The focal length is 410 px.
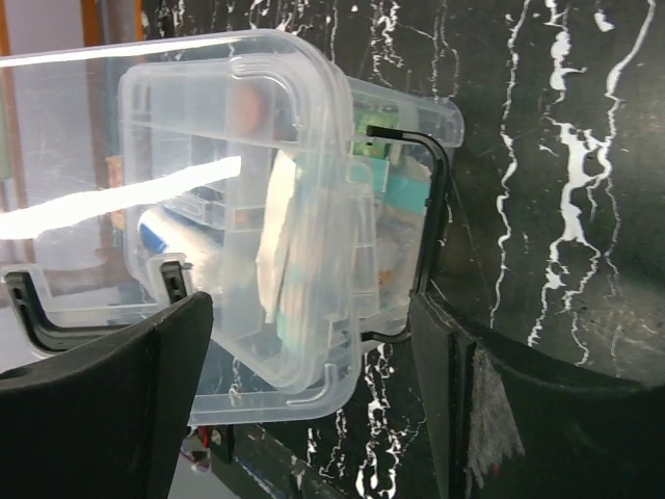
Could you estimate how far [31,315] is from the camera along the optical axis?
177 mm

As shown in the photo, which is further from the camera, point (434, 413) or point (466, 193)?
point (466, 193)

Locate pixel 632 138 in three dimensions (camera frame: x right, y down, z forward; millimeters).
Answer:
(145, -55, 196)

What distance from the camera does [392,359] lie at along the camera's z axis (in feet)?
1.041

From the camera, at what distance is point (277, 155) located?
0.192 meters

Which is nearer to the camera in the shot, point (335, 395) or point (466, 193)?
point (335, 395)

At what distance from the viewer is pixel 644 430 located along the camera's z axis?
46 millimetres

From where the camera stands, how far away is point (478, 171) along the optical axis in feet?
0.821

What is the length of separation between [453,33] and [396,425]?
0.283 metres

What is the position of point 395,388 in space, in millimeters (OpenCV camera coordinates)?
(49, 106, 320)

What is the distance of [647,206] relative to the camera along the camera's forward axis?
19.5cm

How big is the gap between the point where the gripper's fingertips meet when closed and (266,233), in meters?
0.073

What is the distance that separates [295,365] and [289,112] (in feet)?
0.397

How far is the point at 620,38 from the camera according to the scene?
0.194 meters

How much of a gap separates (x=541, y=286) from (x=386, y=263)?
0.109 meters

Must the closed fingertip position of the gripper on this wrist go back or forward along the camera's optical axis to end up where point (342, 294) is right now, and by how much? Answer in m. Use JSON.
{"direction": "forward", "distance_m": 0.038}

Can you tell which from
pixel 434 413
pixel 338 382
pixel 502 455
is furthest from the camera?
pixel 338 382

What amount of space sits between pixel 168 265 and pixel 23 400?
12.1cm

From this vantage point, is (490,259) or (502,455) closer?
(502,455)

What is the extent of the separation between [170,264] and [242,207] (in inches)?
2.41

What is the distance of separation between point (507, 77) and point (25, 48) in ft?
2.212

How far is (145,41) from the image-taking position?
0.514 m

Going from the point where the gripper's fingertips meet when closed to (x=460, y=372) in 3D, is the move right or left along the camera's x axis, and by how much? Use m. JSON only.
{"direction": "right", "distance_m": 0.038}

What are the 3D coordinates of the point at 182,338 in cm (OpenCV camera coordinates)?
(-4.3, 2.4, 11.5)

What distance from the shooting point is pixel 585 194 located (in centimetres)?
21.3

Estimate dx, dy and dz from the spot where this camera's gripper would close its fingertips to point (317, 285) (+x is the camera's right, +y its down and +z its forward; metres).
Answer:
(0.001, -0.002, 0.035)

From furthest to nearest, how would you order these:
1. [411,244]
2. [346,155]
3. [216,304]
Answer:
[411,244], [216,304], [346,155]
